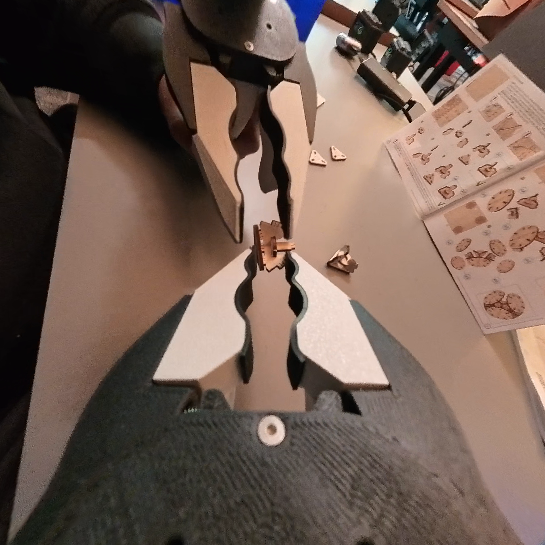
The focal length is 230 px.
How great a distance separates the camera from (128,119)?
0.774ft

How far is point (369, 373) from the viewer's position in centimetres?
6.6

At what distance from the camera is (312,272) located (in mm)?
111

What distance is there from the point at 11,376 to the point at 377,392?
197 millimetres

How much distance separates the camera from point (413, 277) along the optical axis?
0.971ft

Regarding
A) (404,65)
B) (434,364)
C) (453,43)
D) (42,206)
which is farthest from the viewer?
(453,43)

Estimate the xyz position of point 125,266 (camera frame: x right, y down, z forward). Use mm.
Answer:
(-113, -4, 176)

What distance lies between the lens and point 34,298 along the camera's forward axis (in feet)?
0.481

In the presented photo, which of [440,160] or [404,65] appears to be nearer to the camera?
[440,160]

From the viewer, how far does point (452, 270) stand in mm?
326

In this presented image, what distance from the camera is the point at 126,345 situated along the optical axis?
156 millimetres

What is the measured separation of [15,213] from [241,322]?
0.168 m

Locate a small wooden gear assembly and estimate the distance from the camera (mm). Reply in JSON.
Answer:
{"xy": [270, 249], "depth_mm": 149}

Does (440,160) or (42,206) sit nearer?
(42,206)

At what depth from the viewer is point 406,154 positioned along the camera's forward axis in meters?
0.398

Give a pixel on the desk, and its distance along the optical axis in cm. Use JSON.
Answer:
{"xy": [383, 212], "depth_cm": 33.4}

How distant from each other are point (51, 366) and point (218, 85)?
194 mm

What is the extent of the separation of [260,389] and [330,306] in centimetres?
11.8

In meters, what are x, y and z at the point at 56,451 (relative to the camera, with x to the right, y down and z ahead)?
(-0.117, 0.097, 0.124)
